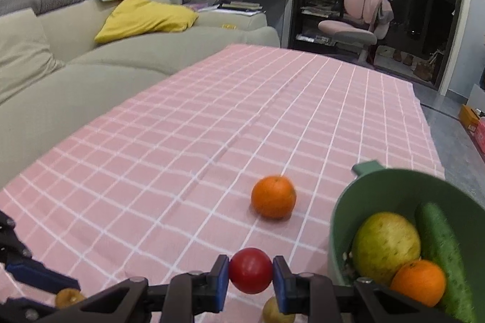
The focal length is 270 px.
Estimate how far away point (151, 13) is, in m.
1.015
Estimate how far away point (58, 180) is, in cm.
31.3
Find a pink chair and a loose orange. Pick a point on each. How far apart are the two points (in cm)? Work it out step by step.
Pink chair: pixel (356, 22), depth ≈ 179.9 cm
Loose orange: pixel (273, 196), depth ≈ 26.7 cm
Difference in the image plane ≈ 172.3 cm
Depth difference = 179.9 − 26.7 = 153.2 cm
Straight-line distance = √(difference in the image plane² + depth difference²) = √(172.3² + 153.2²) = 230.6 cm
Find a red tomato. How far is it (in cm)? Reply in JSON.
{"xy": [250, 270], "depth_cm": 13.9}
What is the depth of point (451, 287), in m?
0.157
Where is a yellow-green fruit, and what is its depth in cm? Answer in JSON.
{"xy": [386, 242], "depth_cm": 19.7}
